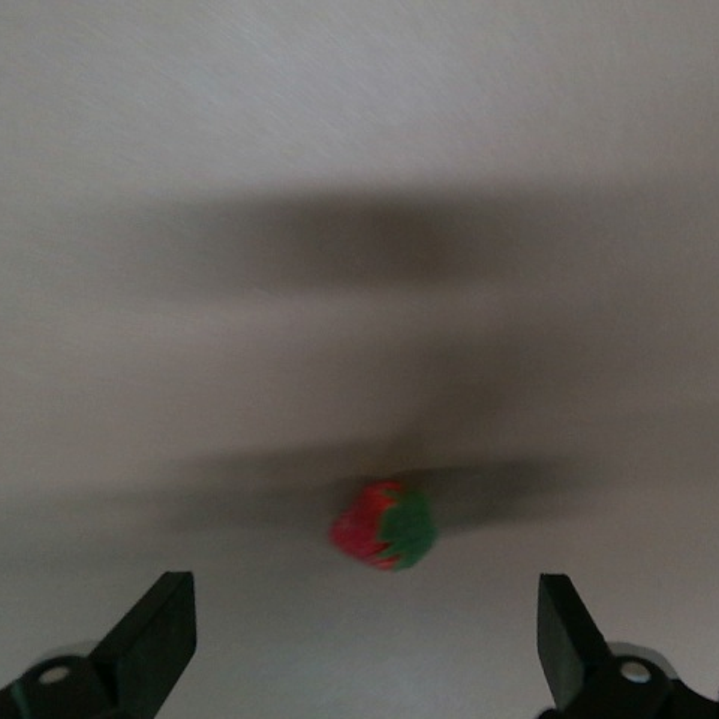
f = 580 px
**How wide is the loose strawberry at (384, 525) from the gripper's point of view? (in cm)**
About 3.2 centimeters, judging by the image.

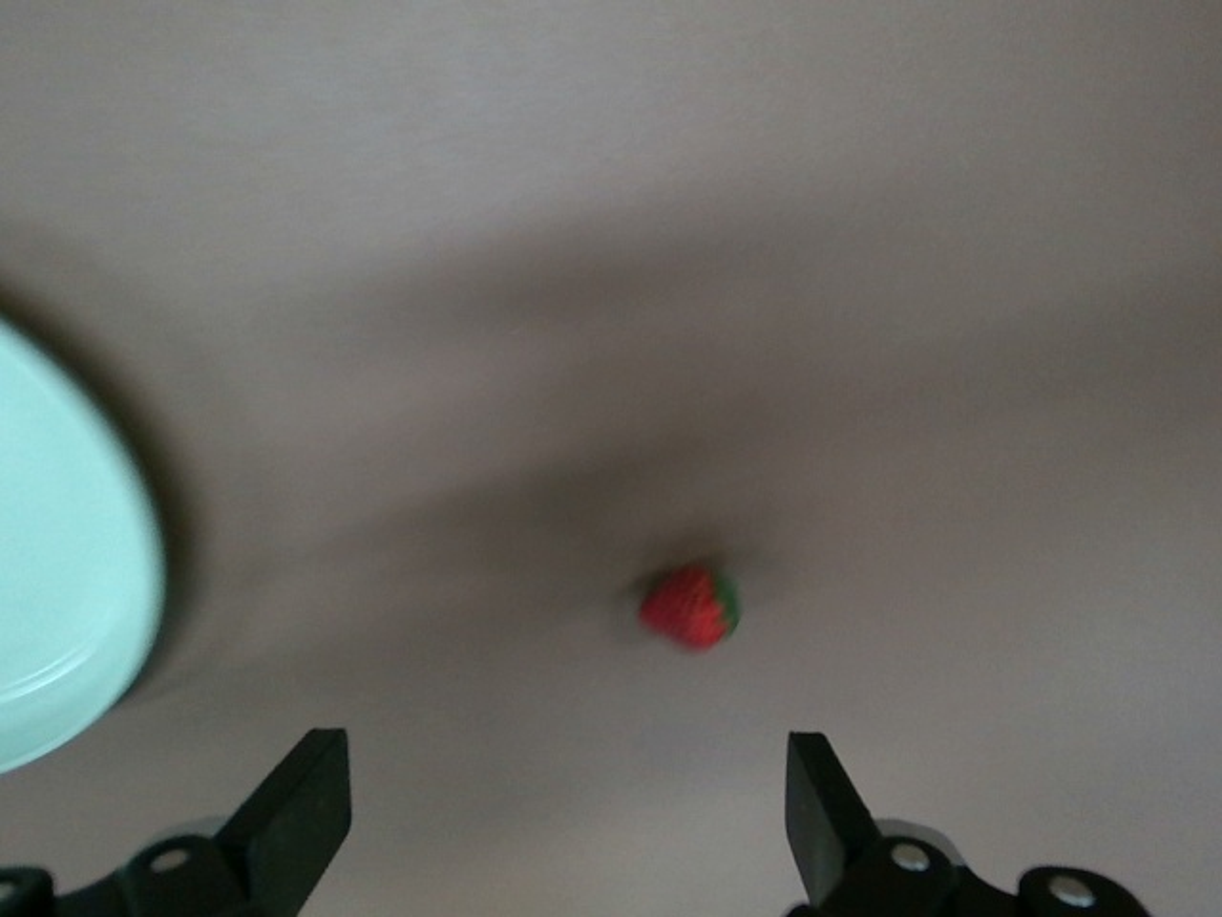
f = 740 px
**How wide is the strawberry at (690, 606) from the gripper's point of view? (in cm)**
About 3.9 centimeters, judging by the image.

